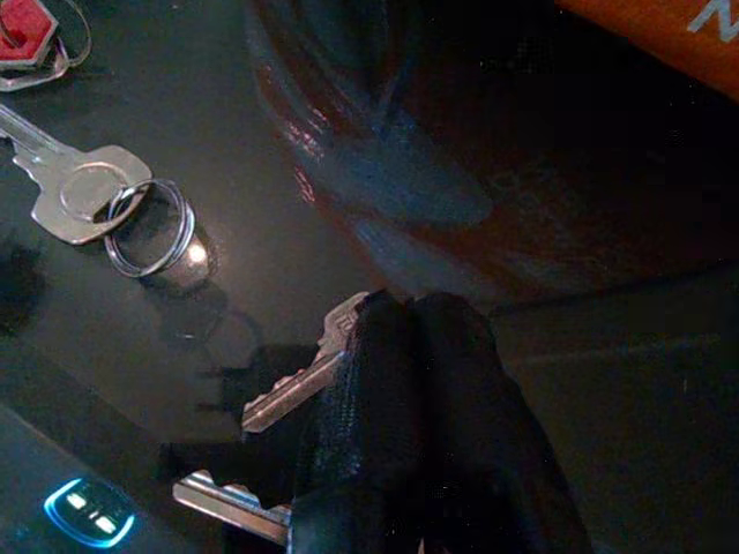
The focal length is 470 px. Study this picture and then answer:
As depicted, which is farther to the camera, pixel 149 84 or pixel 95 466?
pixel 149 84

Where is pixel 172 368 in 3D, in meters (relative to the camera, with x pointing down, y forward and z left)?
(0.024, 0.115, 0.048)

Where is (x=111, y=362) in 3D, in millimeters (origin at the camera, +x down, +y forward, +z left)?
(22, 113, 62)

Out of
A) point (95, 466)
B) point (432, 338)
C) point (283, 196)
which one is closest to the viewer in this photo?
point (432, 338)

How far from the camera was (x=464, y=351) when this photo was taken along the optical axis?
0.07m

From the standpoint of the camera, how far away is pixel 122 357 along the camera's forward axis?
114 millimetres

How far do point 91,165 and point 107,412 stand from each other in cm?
6.2

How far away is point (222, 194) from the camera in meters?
0.13

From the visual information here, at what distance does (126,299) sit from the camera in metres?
0.12

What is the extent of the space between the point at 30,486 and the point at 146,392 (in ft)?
0.10

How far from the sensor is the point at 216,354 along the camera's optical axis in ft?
0.38

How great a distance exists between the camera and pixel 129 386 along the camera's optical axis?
113mm

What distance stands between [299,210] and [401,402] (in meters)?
0.08

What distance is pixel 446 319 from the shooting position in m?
0.08

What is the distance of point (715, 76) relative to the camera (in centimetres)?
12.9

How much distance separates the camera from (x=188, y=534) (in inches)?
4.18

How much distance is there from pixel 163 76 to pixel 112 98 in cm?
1.5

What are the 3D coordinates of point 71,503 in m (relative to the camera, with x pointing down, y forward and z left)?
(0.052, 0.105, 0.066)

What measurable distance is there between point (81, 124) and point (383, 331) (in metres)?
0.10

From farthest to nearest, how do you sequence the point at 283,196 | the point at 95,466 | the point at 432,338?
the point at 283,196 > the point at 95,466 > the point at 432,338

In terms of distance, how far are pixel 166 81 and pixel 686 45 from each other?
0.14 metres

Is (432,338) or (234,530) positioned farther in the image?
(234,530)

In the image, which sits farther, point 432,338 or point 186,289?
point 186,289
